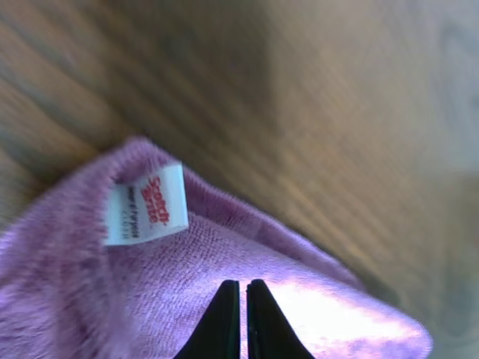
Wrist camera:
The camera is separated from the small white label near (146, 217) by 12.7 centimeters.
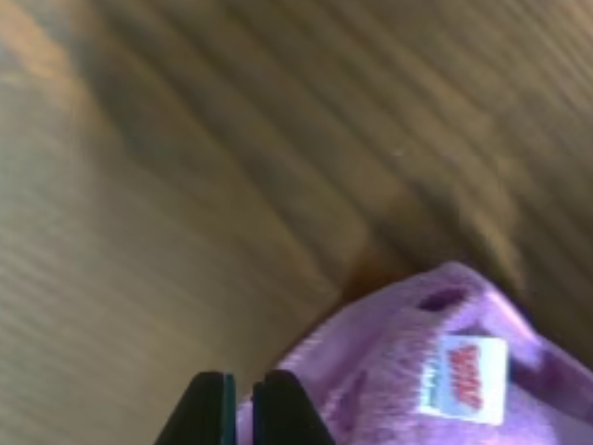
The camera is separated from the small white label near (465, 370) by 18.3 centimeters.
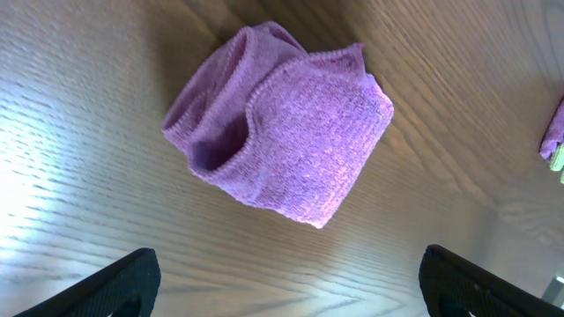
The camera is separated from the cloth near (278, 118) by 16.9 centimeters.
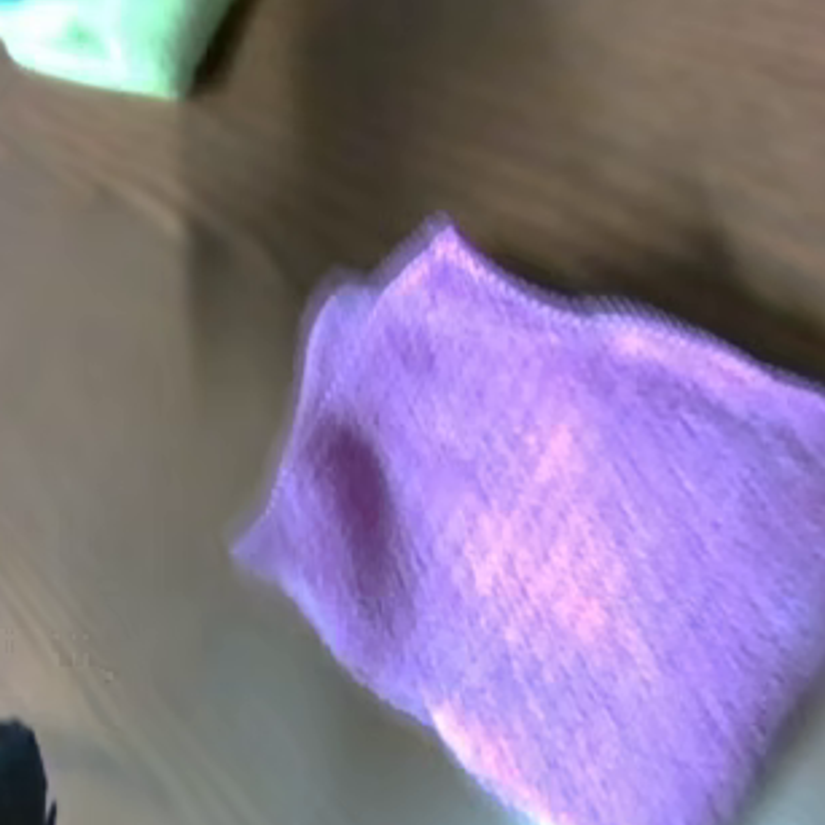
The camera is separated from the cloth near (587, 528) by 20.0 centimeters.
